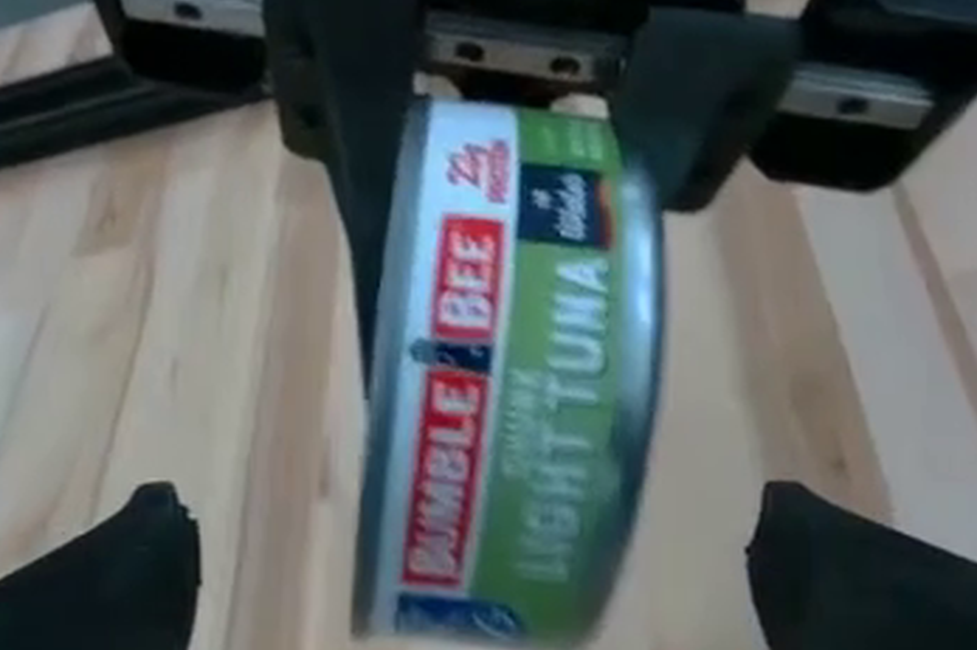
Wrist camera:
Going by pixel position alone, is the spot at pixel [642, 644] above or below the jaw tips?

below

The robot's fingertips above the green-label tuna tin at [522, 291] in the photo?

no

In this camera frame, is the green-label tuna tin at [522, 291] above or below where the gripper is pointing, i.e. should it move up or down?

up

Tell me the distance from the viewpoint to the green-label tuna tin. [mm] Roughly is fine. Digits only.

118

